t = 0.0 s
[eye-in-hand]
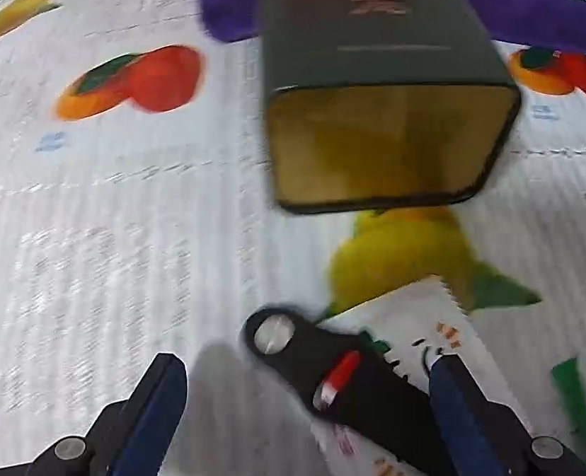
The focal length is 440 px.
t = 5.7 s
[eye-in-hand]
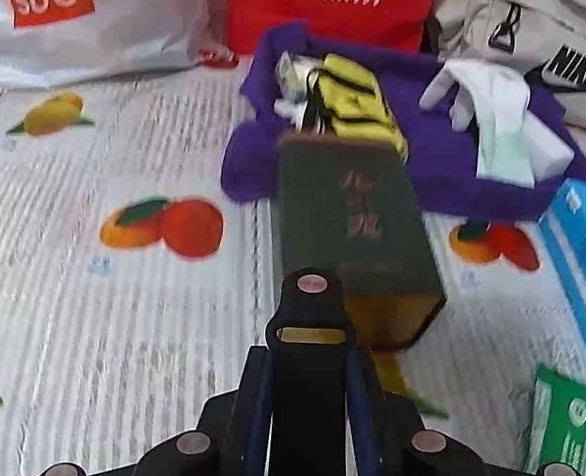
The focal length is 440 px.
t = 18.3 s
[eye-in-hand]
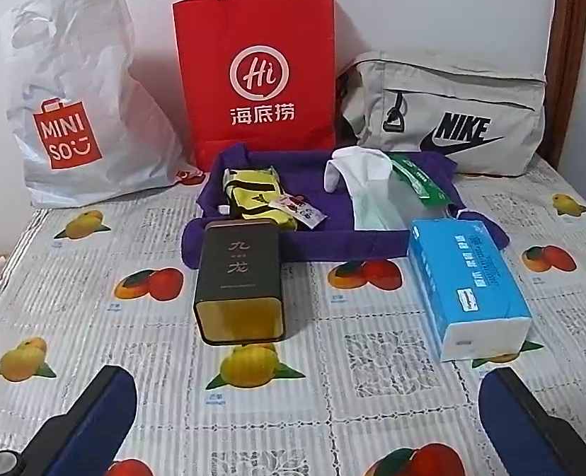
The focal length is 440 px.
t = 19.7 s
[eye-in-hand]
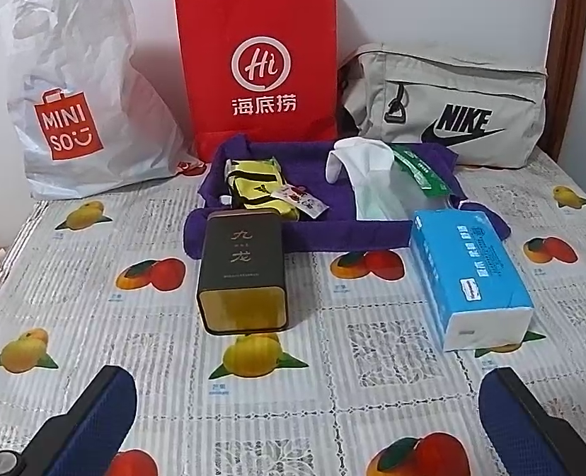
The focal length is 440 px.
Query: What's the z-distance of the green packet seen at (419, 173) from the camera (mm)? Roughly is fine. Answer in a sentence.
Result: The estimated depth of the green packet seen at (419, 173) from the camera is 546 mm.
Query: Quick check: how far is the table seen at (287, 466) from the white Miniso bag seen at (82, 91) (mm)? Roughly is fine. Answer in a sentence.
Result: As the crow flies, the table seen at (287, 466) to the white Miniso bag seen at (82, 91) is 491 mm.
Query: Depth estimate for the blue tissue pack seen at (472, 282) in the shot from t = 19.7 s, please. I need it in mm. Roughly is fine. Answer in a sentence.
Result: The blue tissue pack seen at (472, 282) in the shot from t = 19.7 s lies at roughly 376 mm from the camera.
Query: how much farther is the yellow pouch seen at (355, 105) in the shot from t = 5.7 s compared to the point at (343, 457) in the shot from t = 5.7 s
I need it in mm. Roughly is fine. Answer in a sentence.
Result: Taking the point at (343, 457) in the shot from t = 5.7 s as the reference, the yellow pouch seen at (355, 105) in the shot from t = 5.7 s is farther away by 235 mm.
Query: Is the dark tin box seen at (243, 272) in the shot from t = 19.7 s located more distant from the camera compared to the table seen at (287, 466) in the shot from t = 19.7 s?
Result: Yes
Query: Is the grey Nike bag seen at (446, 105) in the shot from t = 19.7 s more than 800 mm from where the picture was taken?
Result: No
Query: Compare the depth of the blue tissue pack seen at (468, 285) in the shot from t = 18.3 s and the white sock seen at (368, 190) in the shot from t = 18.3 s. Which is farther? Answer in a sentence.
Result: Comparing the white sock seen at (368, 190) in the shot from t = 18.3 s and the blue tissue pack seen at (468, 285) in the shot from t = 18.3 s, the more distant object is the white sock.
